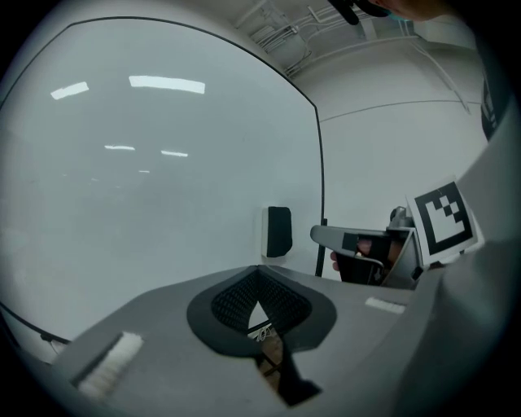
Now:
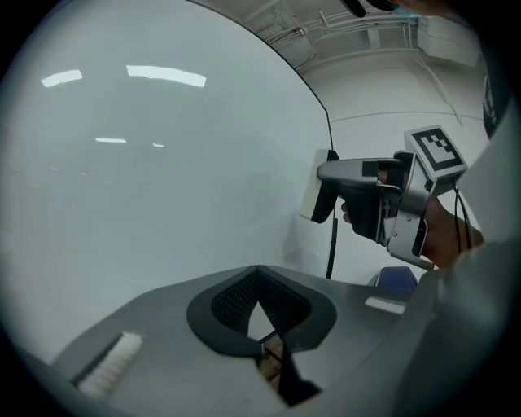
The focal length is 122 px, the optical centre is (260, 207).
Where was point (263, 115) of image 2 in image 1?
[217, 119]
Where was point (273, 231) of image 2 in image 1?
[225, 231]
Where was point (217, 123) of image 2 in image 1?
[166, 136]
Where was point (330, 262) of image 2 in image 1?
[319, 266]
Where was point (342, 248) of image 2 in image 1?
hidden
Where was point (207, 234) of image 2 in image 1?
[154, 230]
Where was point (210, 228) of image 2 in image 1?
[156, 225]
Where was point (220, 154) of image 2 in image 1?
[166, 162]
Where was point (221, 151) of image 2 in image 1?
[167, 160]
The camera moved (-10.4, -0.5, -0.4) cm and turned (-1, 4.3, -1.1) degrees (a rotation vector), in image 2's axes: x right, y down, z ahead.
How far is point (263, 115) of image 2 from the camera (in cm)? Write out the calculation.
Match in image 1: (217, 119)
Lens distortion: too large to triangulate
Estimated depth: about 20.5 cm
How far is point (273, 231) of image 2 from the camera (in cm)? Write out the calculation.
Match in image 1: (225, 231)
Lens distortion: small
Without the rotation = (225, 231) rotated by (1, -4.3, 1.1) degrees = (215, 229)
Shift in x = 215 - 273 = -58 px
Pixels from centre = 215 - 260 = -45 px
Depth = (focal length * move right - pixels from centre * move ahead) / shift = (122 * (-10.4) - (-45) * (-0.4)) / (-58) = (-1268.8 - 18) / (-58) = -1286.8 / (-58) = 22.2 cm
